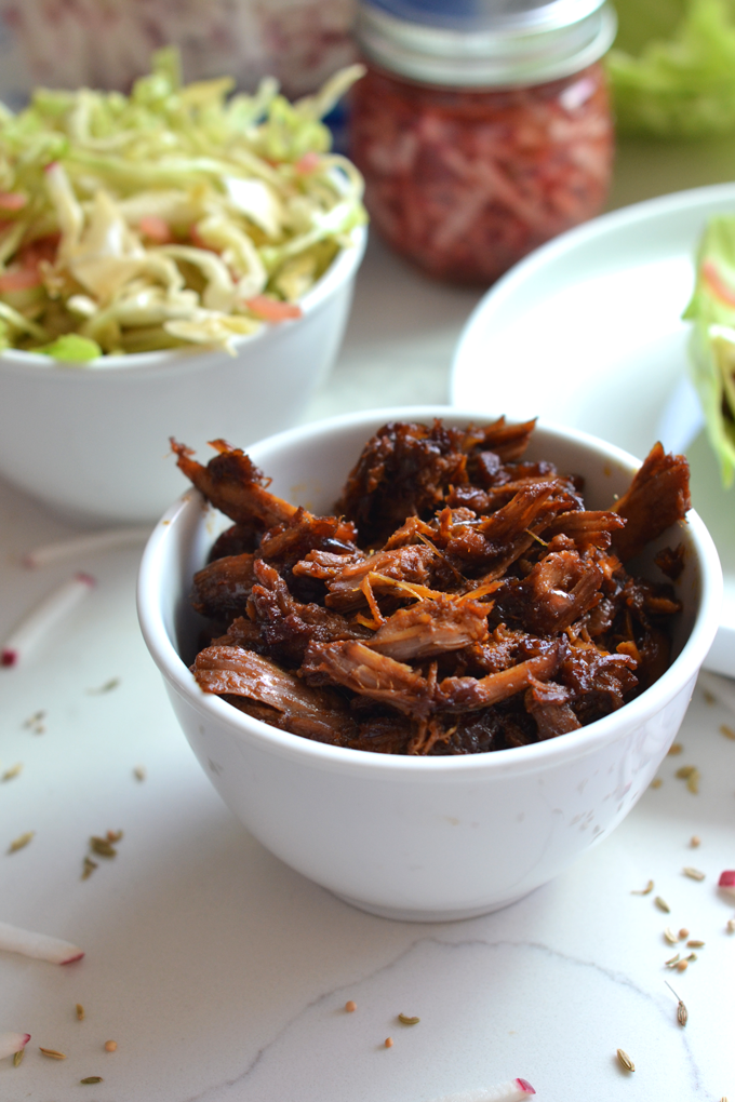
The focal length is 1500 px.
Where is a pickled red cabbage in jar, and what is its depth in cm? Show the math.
Pixel: (481, 168)
Endpoints: (365, 176), (611, 155)
Size in pixels = √((611 - 365)² + (176 - 155)²) = 247 px
True size ≈ 8.1 cm
Distance from the camera = focal length · true size / size in pixels = 1500 · 8.1 / 247 = 49.2 cm
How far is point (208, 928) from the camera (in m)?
0.331
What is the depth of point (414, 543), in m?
0.313
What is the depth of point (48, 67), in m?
0.554
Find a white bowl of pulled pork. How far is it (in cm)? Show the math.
Pixel: (429, 645)
Endpoints: (147, 641), (707, 645)
Size in pixels = √((707 - 147)² + (645 - 641)²) = 560 px
True size ≈ 11.2 cm
Distance from the camera = focal length · true size / size in pixels = 1500 · 11.2 / 560 = 30.0 cm
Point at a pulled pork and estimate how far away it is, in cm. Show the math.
Pixel: (437, 594)
Endpoints: (194, 607), (679, 572)
Size in pixels = √((679 - 194)² + (607 - 572)²) = 486 px
True size ≈ 9.8 cm
Distance from the camera = focal length · true size / size in pixels = 1500 · 9.8 / 486 = 30.2 cm
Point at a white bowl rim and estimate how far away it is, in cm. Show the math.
Pixel: (438, 763)
Endpoints: (143, 626), (711, 640)
Size in pixels = √((711 - 143)² + (640 - 626)²) = 568 px
True size ≈ 10.8 cm
Distance from the camera = focal length · true size / size in pixels = 1500 · 10.8 / 568 = 28.5 cm
